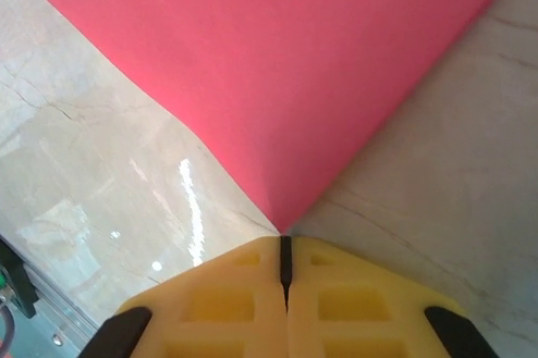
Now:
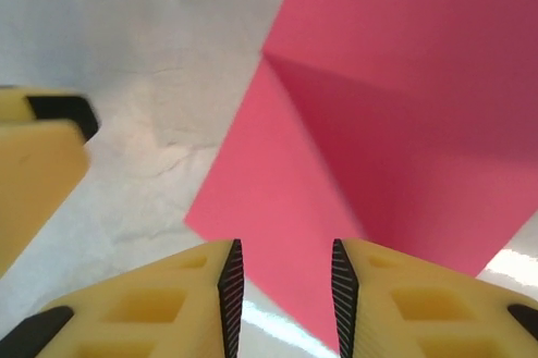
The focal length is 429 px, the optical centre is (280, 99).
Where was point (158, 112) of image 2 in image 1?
out of view
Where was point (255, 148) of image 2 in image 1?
out of view
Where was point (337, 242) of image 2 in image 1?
on the gripper
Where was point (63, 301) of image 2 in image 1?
on the gripper
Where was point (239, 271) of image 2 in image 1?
on the gripper
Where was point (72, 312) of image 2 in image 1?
on the gripper
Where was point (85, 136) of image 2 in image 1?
out of view
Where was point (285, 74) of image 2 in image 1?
out of view
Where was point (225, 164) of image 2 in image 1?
out of view
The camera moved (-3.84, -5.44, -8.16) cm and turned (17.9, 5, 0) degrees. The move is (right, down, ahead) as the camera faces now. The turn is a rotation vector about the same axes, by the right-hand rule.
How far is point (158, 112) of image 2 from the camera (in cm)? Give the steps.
In image 1: out of view, so can't triangulate
Estimated depth ≈ 18.7 cm
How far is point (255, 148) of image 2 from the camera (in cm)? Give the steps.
In image 1: out of view, so can't triangulate
Estimated depth ≈ 16.4 cm
